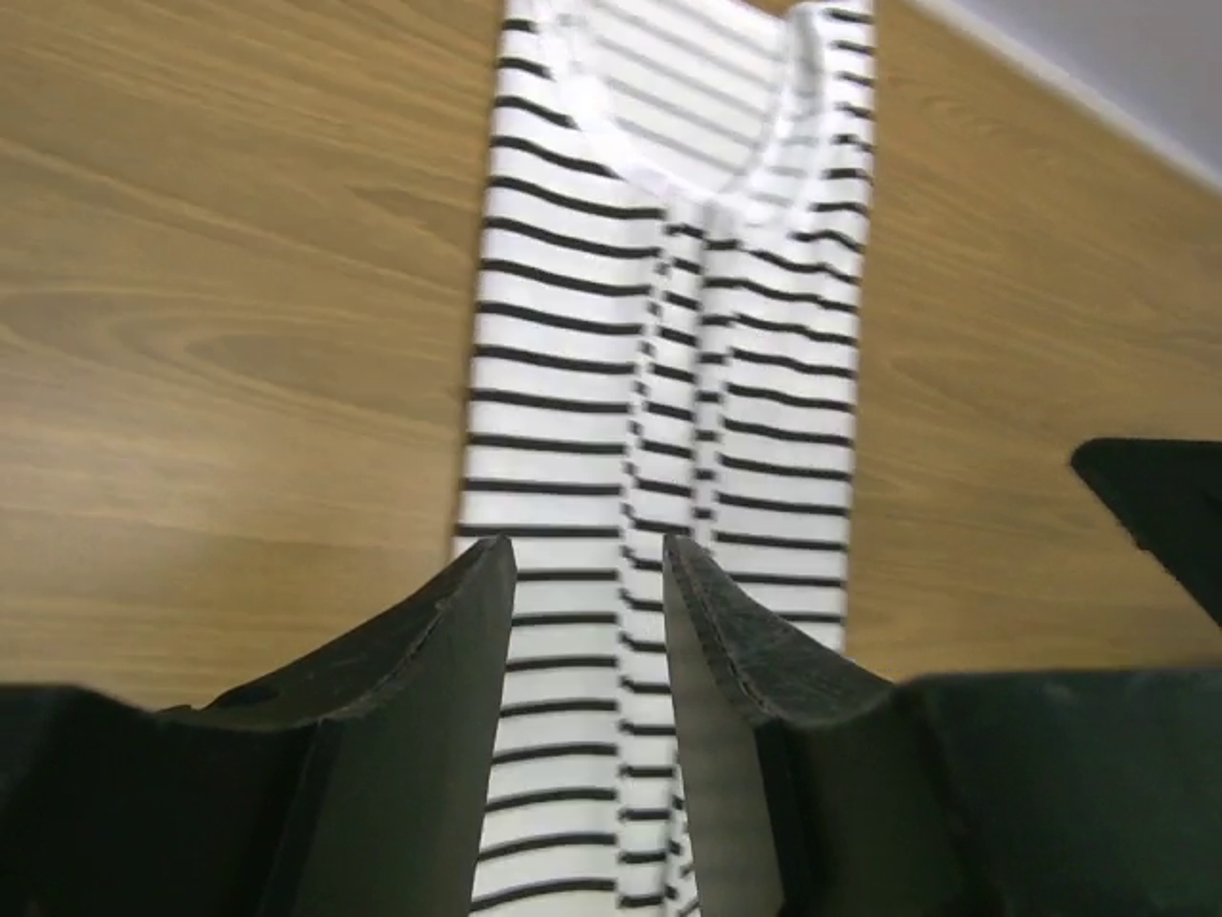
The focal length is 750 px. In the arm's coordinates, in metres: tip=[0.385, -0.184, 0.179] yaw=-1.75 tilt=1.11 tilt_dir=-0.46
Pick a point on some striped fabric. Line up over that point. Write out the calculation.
Striped fabric: pixel (663, 371)
Going straight down, the gripper lands at: (398, 565)
Gap right in the image ≈ 0.120 m
Gap up in the image ≈ 0.092 m
Image right, in the arm's axes = (cos(yaw), sin(yaw)) = (cos(-1.75), sin(-1.75)) = (-0.178, -0.984)
Image up, in the arm's axes = (-sin(yaw), cos(yaw)) = (0.984, -0.178)
Move = gap right × image right + gap up × image up = 0.120 × (-0.178, -0.984) + 0.092 × (0.984, -0.178) = (0.069, -0.134) m
New position = tip + move = (0.385, -0.184) + (0.069, -0.134) = (0.454, -0.318) m
Distance to move = √(0.069² + (-0.134)²) = 0.151 m
Lined up to begin with (within 0.02 m)? 0.151 ≥ 0.02, so no
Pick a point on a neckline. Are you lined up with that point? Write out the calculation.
Neckline: pixel (566, 42)
Going straight down, the gripper lands at: (398, 565)
Gap right in the image ≈ 0.064 m
Gap up in the image ≈ 0.240 m
Image right, in the arm's axes = (cos(yaw), sin(yaw)) = (cos(-1.75), sin(-1.75)) = (-0.178, -0.984)
Image up, in the arm's axes = (-sin(yaw), cos(yaw)) = (0.984, -0.178)
Move = gap right × image right + gap up × image up = 0.064 × (-0.178, -0.984) + 0.240 × (0.984, -0.178) = (0.225, -0.106) m
New position = tip + move = (0.385, -0.184) + (0.225, -0.106) = (0.610, -0.290) m
Distance to move = √(0.225² + (-0.106)²) = 0.249 m
Lined up (within 0.02 m)? 0.249 ≥ 0.02, so no
